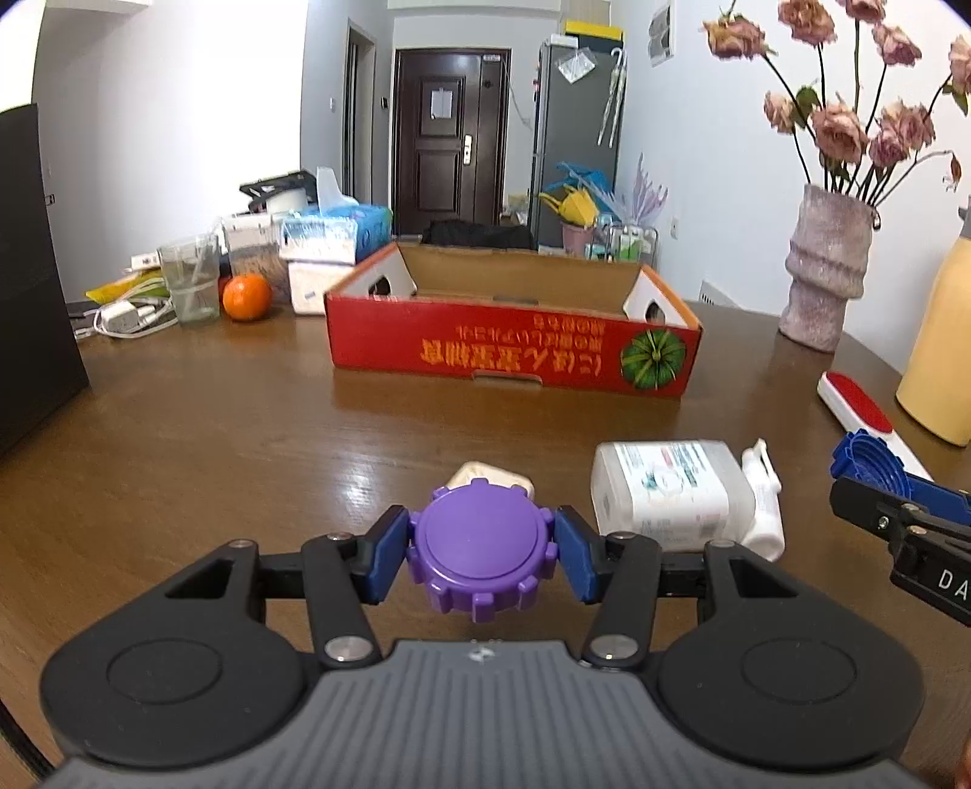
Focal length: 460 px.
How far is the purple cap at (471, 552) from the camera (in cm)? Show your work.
Physical size ≈ 4.7 cm
Edges: (411, 572), (553, 525)
Apparent size = √((553 - 411)² + (572 - 525)²) = 150 px
Depth = focal length · physical size / apparent size = 460 · 4.7 / 150 = 14.4 cm
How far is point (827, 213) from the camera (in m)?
0.46
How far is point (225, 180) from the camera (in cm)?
232.2
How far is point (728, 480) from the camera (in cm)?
22.3
